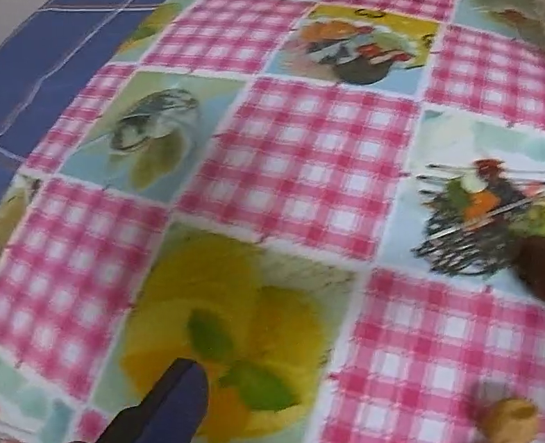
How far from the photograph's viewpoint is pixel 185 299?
227 millimetres

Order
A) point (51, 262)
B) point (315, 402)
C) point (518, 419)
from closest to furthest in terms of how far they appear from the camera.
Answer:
point (518, 419)
point (315, 402)
point (51, 262)

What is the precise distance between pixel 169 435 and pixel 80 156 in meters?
0.271

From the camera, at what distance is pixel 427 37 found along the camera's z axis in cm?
31.2

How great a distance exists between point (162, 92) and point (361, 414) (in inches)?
10.83

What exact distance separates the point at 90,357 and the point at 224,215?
11.5 cm

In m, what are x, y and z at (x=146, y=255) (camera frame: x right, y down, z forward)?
(-0.076, 0.019, 0.247)

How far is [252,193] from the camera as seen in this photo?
0.257 metres

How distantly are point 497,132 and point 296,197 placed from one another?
138 millimetres

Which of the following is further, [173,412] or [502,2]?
[502,2]

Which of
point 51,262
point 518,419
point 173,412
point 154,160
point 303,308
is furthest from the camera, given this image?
point 154,160

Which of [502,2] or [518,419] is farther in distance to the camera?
[502,2]

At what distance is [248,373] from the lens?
199 millimetres

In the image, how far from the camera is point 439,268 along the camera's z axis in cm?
20.9

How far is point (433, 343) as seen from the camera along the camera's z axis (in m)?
0.189

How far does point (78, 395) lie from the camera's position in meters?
0.207

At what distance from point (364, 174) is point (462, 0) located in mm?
254

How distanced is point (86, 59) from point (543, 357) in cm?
46.1

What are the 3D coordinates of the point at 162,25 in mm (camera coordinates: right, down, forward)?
(-120, -193, 388)

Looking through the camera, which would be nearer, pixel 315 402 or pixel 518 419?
pixel 518 419

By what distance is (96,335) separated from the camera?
0.738ft

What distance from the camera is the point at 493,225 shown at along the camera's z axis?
0.215m

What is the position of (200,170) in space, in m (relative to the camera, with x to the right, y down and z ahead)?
(-0.047, -0.033, 0.275)
